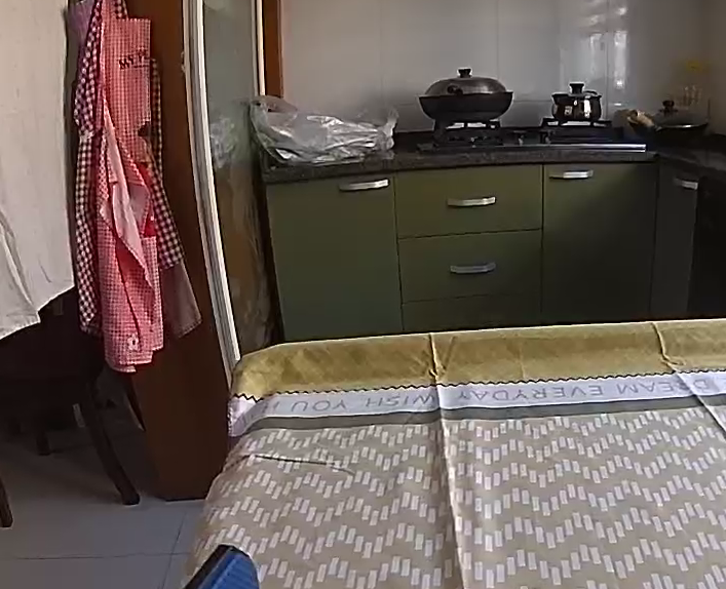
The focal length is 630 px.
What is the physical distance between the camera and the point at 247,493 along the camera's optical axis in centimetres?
48.5

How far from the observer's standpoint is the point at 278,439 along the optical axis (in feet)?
1.841

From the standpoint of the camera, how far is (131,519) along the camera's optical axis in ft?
5.366

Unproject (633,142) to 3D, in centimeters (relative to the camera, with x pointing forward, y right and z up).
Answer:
(197.9, 89.0, 54.4)

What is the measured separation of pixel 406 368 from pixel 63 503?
157.6 cm

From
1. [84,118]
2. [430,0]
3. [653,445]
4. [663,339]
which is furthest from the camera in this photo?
[430,0]

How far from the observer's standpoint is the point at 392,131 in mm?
2361

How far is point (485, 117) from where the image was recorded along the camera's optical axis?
81.72 inches

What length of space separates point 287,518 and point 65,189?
44.11 inches

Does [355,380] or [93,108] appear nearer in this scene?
[355,380]

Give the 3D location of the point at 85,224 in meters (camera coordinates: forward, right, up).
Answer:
(1.320, -0.627, 0.169)

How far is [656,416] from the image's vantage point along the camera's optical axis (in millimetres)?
516

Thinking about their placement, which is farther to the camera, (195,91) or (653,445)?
(195,91)

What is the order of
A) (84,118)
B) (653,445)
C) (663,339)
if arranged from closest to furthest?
1. (653,445)
2. (663,339)
3. (84,118)

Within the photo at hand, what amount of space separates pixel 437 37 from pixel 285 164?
84.3 centimetres

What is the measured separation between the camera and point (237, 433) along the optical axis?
0.606m

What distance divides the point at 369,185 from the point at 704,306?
108.3cm

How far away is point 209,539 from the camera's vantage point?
0.432 m

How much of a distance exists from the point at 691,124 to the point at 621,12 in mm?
613

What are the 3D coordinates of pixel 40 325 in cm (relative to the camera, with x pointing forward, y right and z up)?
(154.9, -87.8, -5.3)

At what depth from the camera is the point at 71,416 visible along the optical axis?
7.054 feet

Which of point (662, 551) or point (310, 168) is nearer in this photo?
point (662, 551)

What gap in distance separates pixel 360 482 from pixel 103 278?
41.69 inches
